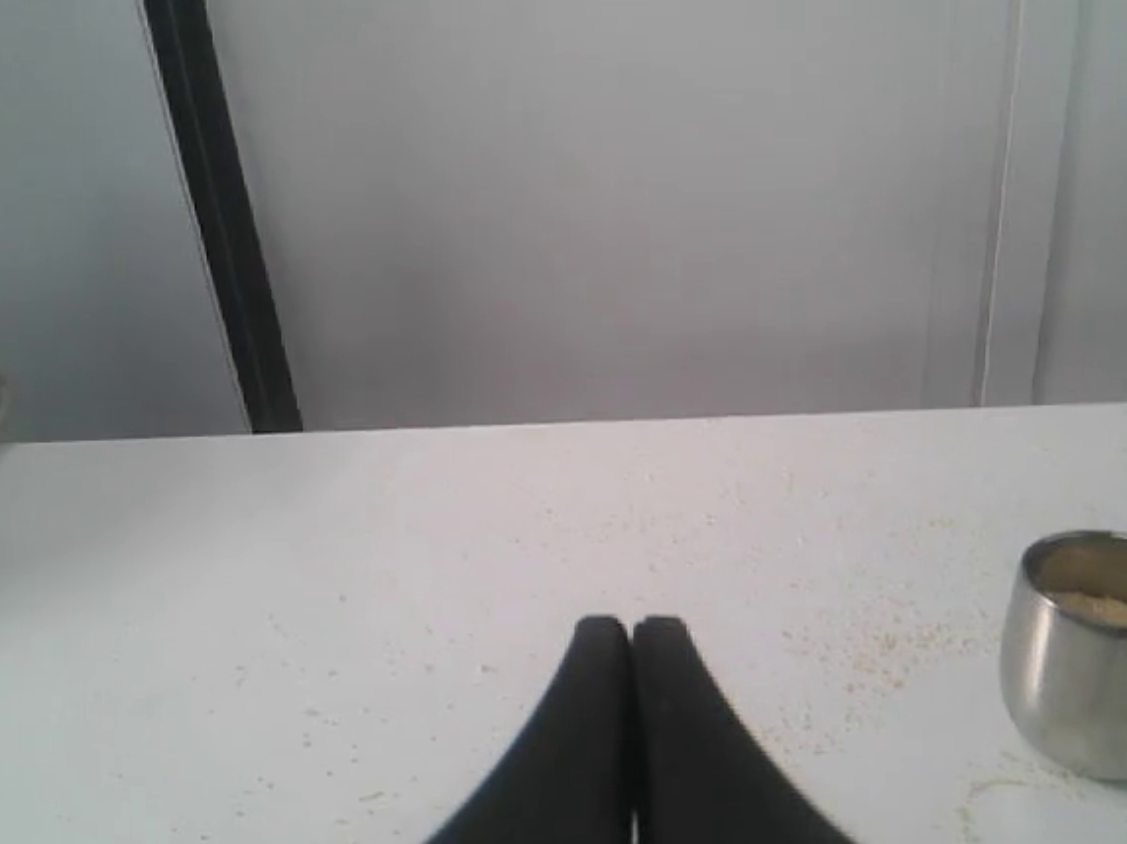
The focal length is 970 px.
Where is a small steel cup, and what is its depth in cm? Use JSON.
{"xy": [1114, 699], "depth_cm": 34.3}
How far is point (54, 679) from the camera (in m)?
0.478
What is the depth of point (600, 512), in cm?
58.5
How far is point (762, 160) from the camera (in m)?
0.985
